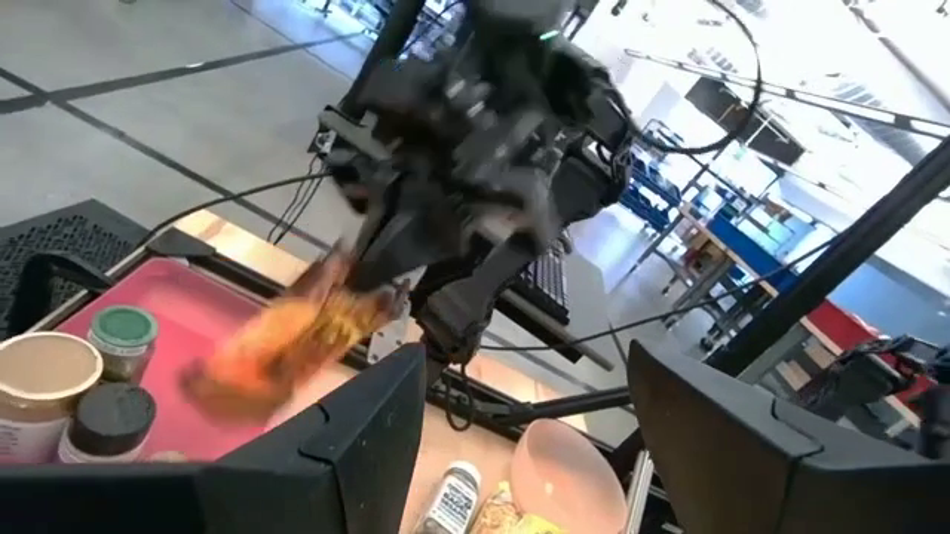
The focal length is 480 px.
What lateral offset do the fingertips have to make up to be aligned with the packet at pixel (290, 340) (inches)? left 4.5 inches
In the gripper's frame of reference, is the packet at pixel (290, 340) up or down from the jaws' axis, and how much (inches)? down 2.8 inches
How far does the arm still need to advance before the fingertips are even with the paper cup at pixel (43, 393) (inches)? 6.3 inches
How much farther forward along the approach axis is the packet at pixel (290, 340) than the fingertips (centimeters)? 13.9 centimeters
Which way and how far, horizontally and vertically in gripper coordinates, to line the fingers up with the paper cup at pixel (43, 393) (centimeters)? left 28.6 centimeters and down 12.0 centimeters
